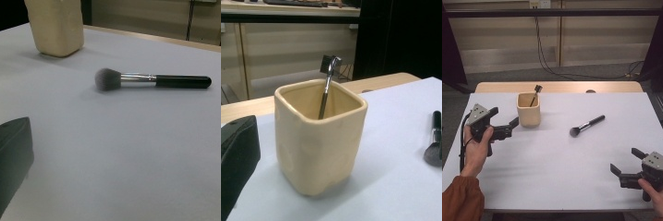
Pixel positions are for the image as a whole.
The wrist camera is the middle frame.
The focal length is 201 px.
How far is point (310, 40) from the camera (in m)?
1.58
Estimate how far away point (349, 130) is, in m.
0.20
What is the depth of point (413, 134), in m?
0.36
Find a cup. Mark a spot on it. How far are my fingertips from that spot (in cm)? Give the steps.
Where the fingertips would meet: at (346, 123), depth ≈ 11.4 cm
Cup: at (320, 138), depth ≈ 18.1 cm
Forward = object depth − fingertip depth = 18.1 − 11.4 = 6.7 cm
Right of the fingertips ≈ -1.8 cm
Down from the fingertips ≈ 1.8 cm
Distance = √(forward² + right² + down²) = √(6.7² + (-1.8)² + 1.8²) = 7.2 cm
